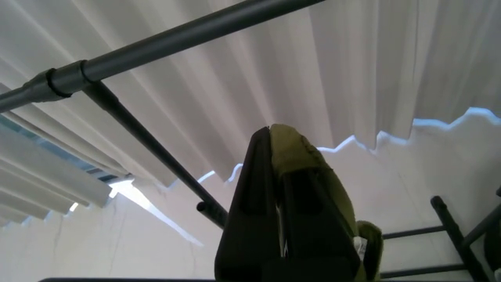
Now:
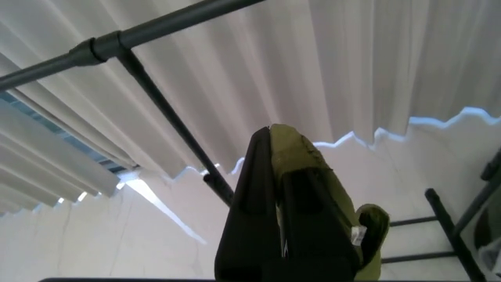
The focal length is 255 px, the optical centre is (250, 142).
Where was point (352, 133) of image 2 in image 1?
[353, 137]
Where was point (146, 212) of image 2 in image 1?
[140, 223]
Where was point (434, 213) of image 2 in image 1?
[441, 223]
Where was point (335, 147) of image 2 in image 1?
[335, 152]
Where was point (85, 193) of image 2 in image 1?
[76, 204]
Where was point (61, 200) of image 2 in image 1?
[51, 212]
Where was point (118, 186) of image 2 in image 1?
[111, 195]
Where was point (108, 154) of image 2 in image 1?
[98, 164]
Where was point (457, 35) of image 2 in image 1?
[466, 35]
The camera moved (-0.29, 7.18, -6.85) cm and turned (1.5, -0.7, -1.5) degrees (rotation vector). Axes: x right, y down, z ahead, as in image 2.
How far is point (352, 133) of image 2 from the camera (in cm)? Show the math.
Match in image 1: (353, 137)
Lens distortion: small
Without the rotation = (353, 137) rotated by (-1.5, 0.7, 1.5) degrees = (357, 146)
Disparity in y = 146 - 133 = 13 px
Pixels from centre = 146 - 142 = 4 px
Depth = (focal length * move down - pixels from centre * move ahead) / disparity = (255 * 7.18 - 4 * (-6.85)) / 13 = (1830.9 - (-27.4)) / 13 = 1858.3 / 13 = 142.9 cm
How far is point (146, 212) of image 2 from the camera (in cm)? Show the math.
Match in image 1: (140, 223)
Lens distortion: small
Without the rotation = (140, 223) rotated by (-1.5, 0.7, 1.5) degrees = (141, 227)
Disparity in y = 227 - 212 = 15 px
Pixels from centre = 227 - 142 = 85 px
Depth = (focal length * move down - pixels from centre * move ahead) / disparity = (255 * 7.18 - 85 * (-6.85)) / 15 = (1830.9 - (-582.25)) / 15 = 2413.15 / 15 = 160.9 cm
